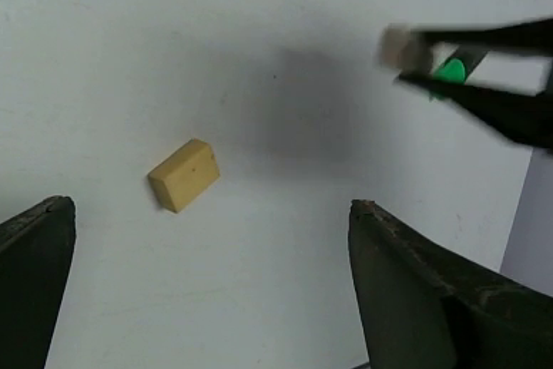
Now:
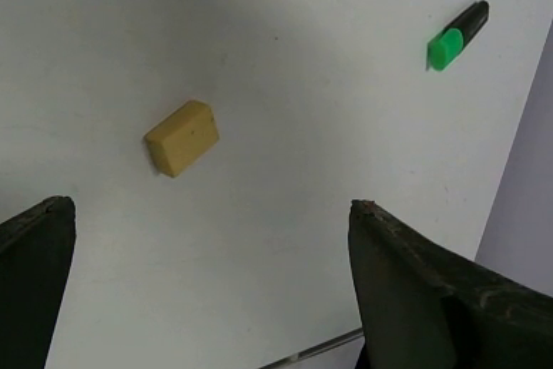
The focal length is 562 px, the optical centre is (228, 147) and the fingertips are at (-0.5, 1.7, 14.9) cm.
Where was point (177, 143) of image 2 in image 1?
[178, 180]
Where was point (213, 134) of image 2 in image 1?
[214, 171]
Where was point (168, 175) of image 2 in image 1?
[171, 211]
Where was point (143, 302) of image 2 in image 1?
[150, 334]
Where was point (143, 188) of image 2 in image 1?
[146, 224]
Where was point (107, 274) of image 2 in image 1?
[114, 306]
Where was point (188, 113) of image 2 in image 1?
[189, 151]
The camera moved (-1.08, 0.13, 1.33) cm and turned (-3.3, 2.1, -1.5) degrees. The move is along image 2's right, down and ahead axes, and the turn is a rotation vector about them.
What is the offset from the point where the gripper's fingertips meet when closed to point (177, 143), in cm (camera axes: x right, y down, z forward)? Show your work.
Same point in image 1: (178, 180)
Lens distortion: small
With the camera's turn undone = (178, 180) rotated by (3.3, -2.1, 1.5) degrees = (157, 146)
Parallax in x = 157 - 177 = -20 px
Pixels from centre = 157 - 228 = -71 px
Depth = (focal length * move right - pixels from centre * move ahead) / parallax = (562 * (-1.08) - (-71) * 1.33) / (-20) = (-606.96 - (-94.43)) / (-20) = -512.53 / (-20) = 25.6 cm
Right of the camera = (x - centre x) * depth / focal length = (177 - 228) * 25.6 / 562 = -2.3 cm
Down from the camera = (y - centre y) * depth / focal length = (143 - 147) * 25.6 / 562 = -0.2 cm
Offset = (right, down, depth) - fingertips = (-2.3, -0.2, 25.6) - (-0.5, 1.7, 14.9) = (-1.8, -1.9, 10.7) cm
Between the fingers? no
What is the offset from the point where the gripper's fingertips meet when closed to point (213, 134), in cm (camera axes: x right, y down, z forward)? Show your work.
Same point in image 1: (214, 171)
Lens distortion: small
With the camera's turn undone = (214, 171) rotated by (3.3, -2.1, 1.5) degrees = (193, 138)
Parallax in x = 193 - 213 = -20 px
Pixels from centre = 193 - 228 = -35 px
Depth = (focal length * move right - pixels from centre * move ahead) / parallax = (562 * (-1.08) - (-35) * 1.33) / (-20) = (-606.96 - (-46.55)) / (-20) = -560.41 / (-20) = 28.0 cm
Right of the camera = (x - centre x) * depth / focal length = (213 - 228) * 28.0 / 562 = -0.7 cm
Down from the camera = (y - centre y) * depth / focal length = (134 - 147) * 28.0 / 562 = -0.6 cm
Offset = (right, down, depth) - fingertips = (-0.7, -0.6, 28.0) - (-0.5, 1.7, 14.9) = (-0.2, -2.3, 13.1) cm
Between the fingers? no
